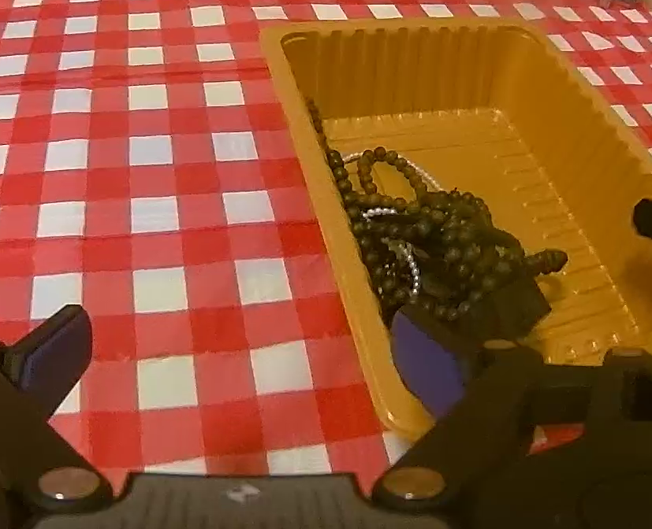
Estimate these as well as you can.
Going straight from the surface at x=96, y=169 to the surface at x=7, y=319 covers 11.6 centimetres.
Measured in 3D, the distance from the surface at x=99, y=96 to the surface at x=348, y=368 is 25.4 centimetres.
The distance between the lens and the surface at x=222, y=371 is 27.4 centimetres.
In camera coordinates, the surface at x=96, y=169 has a depth of 33.8 centimetres.
